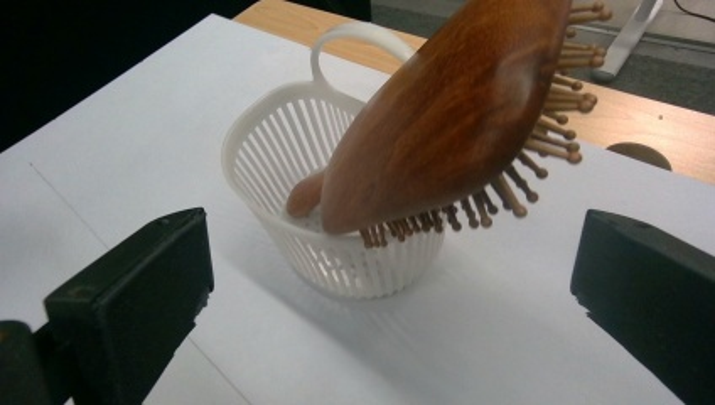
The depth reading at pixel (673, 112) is 13 in.
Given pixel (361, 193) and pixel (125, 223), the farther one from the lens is pixel (125, 223).
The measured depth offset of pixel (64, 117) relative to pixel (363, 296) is 8 in.
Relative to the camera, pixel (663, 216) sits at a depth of 10 in.
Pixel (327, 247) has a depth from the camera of 7 in.
